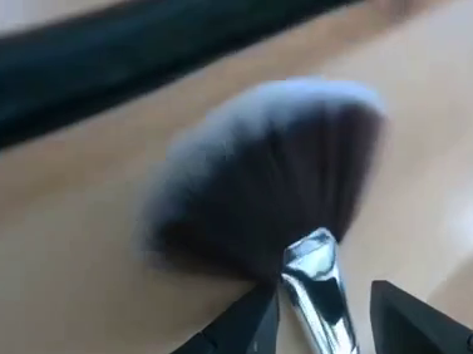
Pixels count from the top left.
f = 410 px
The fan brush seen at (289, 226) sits 2.3 cm from the gripper's fingertips.
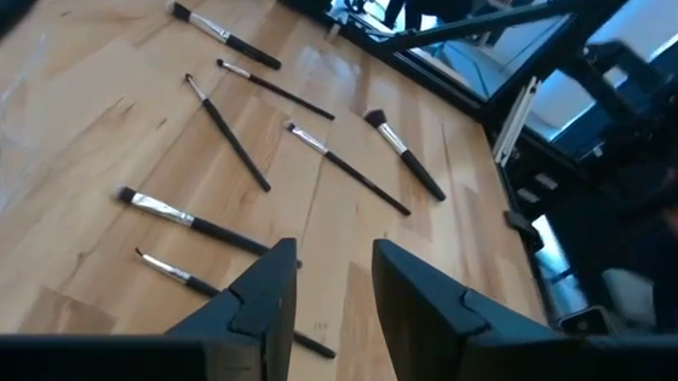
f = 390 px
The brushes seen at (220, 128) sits 26.5 cm from the gripper's fingertips.
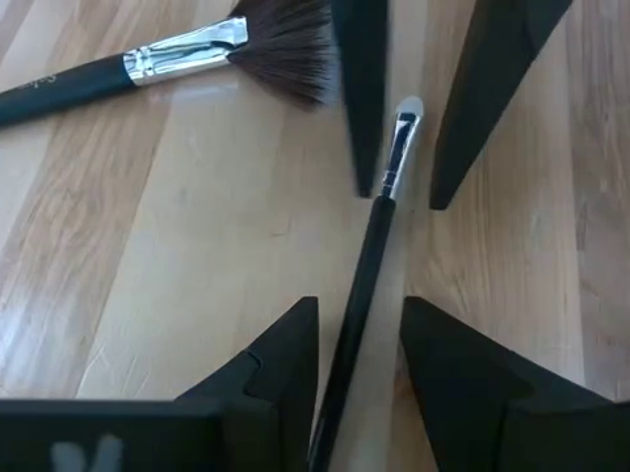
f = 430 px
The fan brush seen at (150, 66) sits 9.5 cm from the gripper's fingertips.
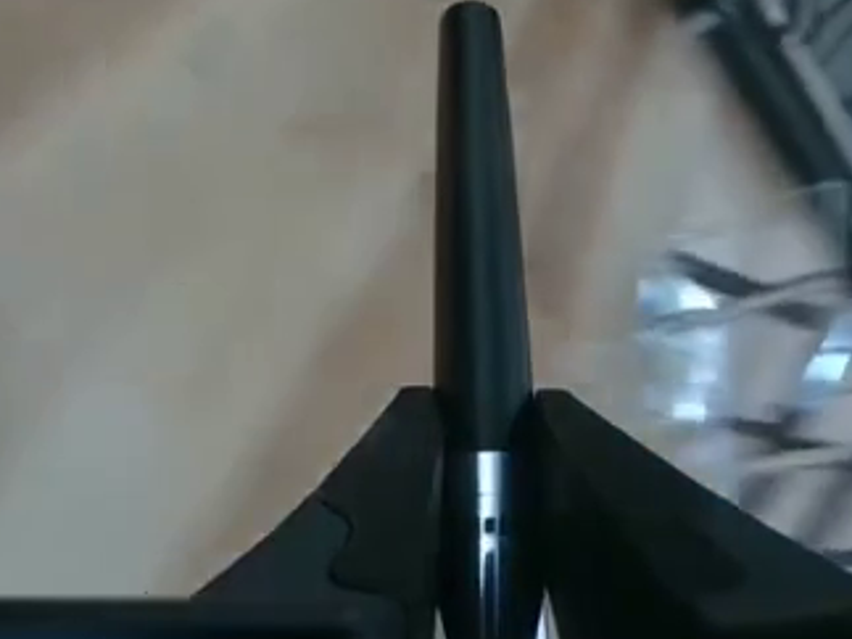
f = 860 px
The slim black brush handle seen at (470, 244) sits 2.2 cm from the gripper's fingertips.
